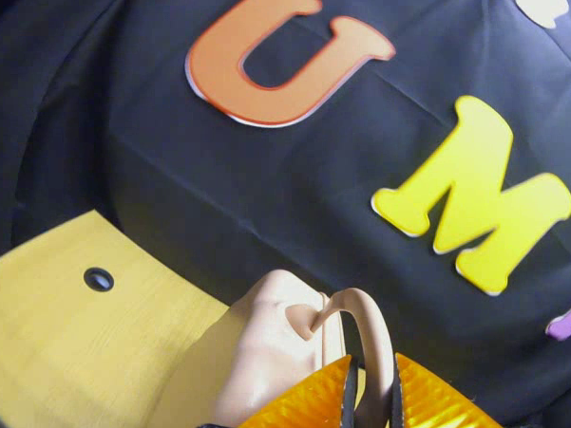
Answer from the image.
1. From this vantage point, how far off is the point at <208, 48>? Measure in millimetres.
Somewhere near 395 millimetres.
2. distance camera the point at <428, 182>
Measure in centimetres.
Looks like 39.9 centimetres.
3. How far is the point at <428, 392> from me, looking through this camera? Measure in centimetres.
8.2 centimetres.
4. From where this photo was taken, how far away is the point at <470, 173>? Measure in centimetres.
37.9 centimetres from the camera.
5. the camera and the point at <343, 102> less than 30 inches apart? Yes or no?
yes
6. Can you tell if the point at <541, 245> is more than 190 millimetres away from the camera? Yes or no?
yes
